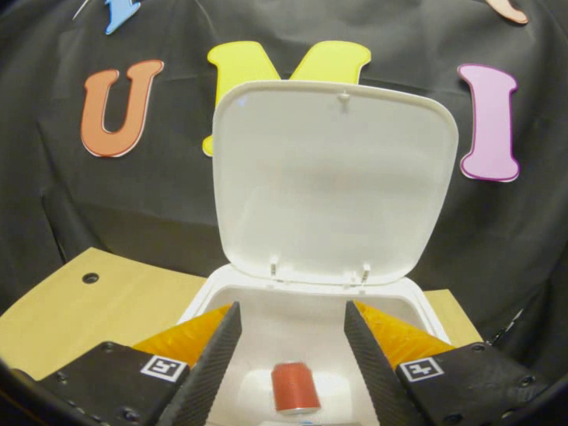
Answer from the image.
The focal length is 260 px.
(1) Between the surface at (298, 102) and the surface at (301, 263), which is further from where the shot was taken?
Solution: surface at (301, 263)
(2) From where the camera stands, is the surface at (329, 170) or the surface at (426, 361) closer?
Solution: surface at (426, 361)
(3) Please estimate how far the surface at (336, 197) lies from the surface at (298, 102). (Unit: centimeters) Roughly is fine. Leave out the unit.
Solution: 9
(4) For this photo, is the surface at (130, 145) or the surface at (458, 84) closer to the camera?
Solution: surface at (458, 84)
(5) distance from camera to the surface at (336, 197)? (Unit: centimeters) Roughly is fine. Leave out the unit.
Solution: 19
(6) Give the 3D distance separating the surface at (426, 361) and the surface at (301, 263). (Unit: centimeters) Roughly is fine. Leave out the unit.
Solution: 17
